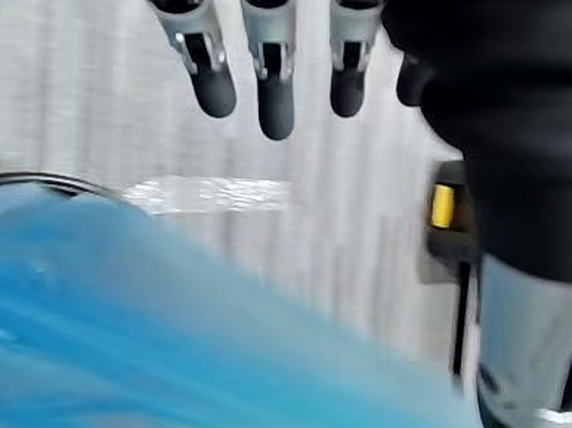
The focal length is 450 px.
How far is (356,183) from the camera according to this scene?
0.985 meters

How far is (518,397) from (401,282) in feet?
3.798

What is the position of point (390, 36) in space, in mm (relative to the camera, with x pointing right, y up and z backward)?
(15, 25, -61)

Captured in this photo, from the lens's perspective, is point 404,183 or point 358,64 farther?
point 404,183

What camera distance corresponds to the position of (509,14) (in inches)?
1.77

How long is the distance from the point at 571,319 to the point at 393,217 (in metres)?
1.087

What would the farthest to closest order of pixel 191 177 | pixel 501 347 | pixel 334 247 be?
pixel 334 247 > pixel 191 177 > pixel 501 347

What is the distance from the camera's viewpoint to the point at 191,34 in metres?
0.145

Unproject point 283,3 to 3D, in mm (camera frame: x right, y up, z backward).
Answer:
(0, 59, -125)

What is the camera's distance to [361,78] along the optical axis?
17.0cm

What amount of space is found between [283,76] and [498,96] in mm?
117

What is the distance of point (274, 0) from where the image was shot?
0.123m

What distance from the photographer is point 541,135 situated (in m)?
0.047

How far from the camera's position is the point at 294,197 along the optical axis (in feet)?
2.807

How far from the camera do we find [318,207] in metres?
0.904

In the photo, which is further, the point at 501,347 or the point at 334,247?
the point at 334,247

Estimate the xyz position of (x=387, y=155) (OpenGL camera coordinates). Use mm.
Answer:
(251, 143, -1069)

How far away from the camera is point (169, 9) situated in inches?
5.11

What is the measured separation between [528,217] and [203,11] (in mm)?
118

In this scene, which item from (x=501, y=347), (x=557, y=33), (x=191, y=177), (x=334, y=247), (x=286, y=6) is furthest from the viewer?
(x=334, y=247)

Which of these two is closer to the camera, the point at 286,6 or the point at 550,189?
the point at 550,189

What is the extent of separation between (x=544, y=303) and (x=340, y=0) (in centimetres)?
10.3
